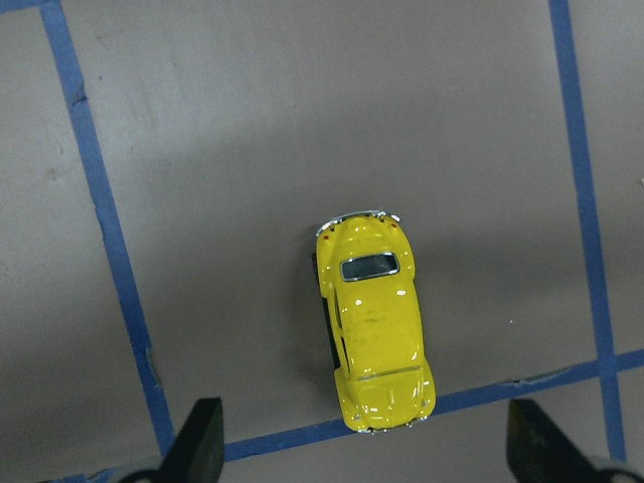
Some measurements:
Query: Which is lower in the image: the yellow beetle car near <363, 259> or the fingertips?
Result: the fingertips
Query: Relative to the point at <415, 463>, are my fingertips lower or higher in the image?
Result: higher
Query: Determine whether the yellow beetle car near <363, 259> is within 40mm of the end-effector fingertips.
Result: nope
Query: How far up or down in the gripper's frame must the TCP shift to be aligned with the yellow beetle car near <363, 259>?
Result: up by 44mm
